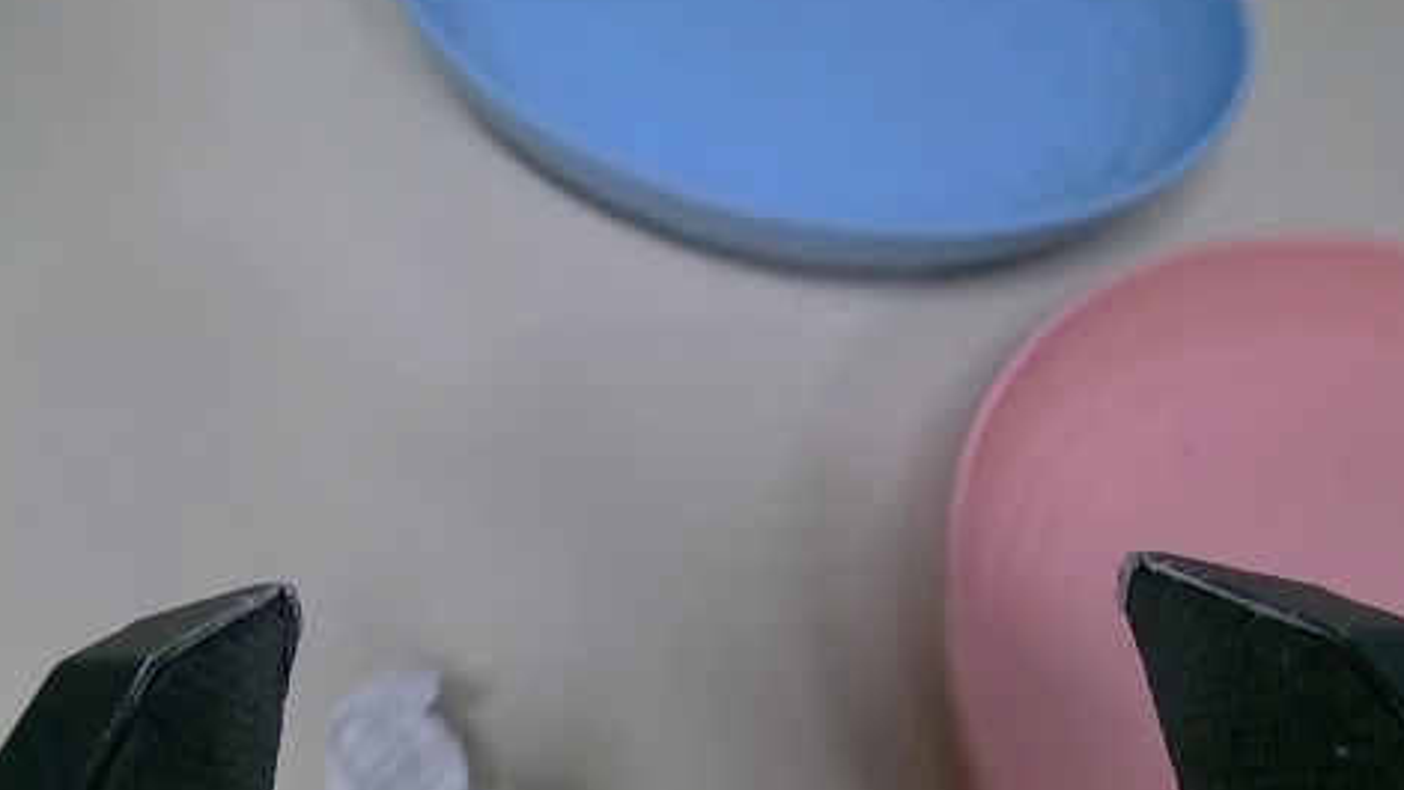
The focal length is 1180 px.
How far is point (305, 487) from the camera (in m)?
0.195
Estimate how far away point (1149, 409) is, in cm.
21.2
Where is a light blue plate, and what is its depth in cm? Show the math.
Location: (839, 52)
Opposite edges: (436, 53), (1247, 53)
Size in the image = 1247 - 436 = 811 px
Physical size ≈ 17.7 cm
Distance = focal length × physical size / size in the image = 1180 × 17.7 / 811 = 25.8 cm
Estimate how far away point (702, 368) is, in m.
0.218
